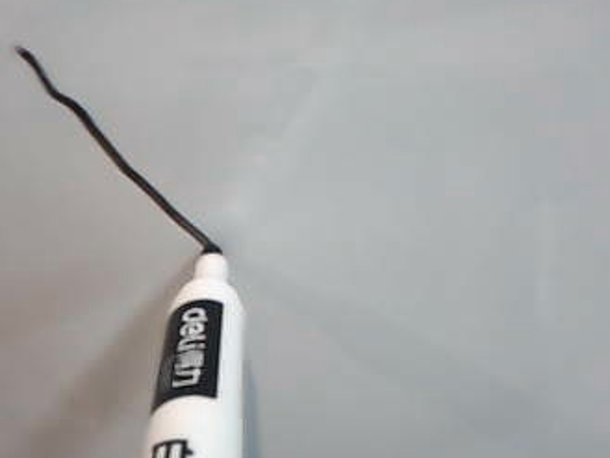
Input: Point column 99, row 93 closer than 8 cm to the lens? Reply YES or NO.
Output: NO.
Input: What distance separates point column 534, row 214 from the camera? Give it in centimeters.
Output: 16.8 cm from the camera.
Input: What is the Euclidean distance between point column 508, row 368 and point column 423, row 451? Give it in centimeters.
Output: roughly 3.6 cm
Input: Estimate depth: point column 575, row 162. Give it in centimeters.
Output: About 16.1 cm from the camera.
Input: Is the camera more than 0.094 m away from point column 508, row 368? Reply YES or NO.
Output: YES.
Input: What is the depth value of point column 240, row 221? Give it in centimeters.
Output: It's 18.1 cm away.
